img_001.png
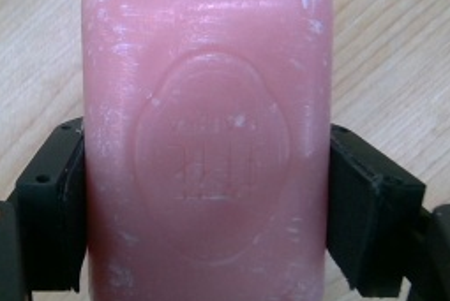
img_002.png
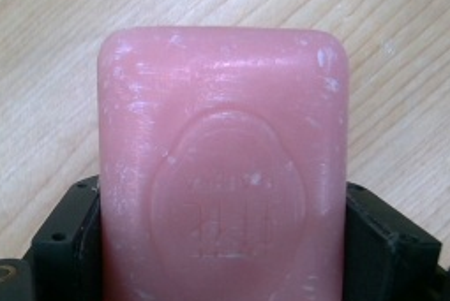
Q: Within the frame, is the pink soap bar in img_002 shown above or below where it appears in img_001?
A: Below.
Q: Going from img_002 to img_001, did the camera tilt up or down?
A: Down.
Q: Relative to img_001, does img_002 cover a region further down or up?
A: Up.
